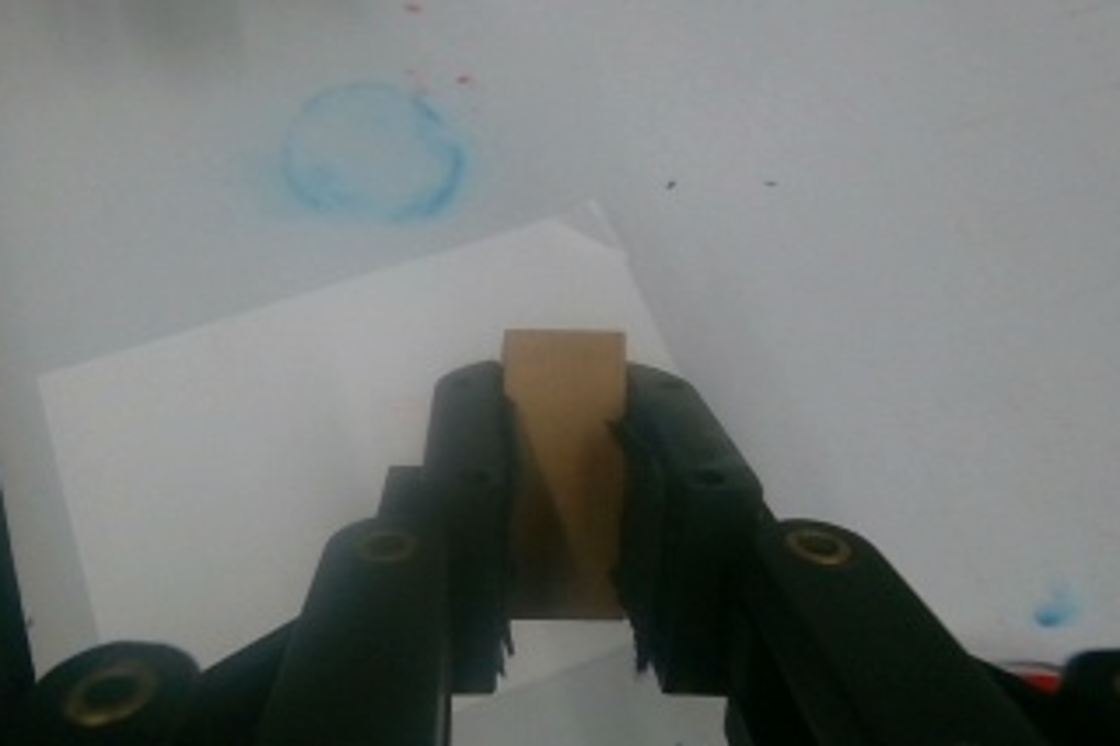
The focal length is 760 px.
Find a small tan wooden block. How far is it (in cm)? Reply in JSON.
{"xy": [561, 362], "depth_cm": 9.5}
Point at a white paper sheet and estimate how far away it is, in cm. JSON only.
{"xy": [236, 429], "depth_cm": 17.8}
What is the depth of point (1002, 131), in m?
0.232
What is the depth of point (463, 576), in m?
0.077
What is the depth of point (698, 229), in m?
0.209
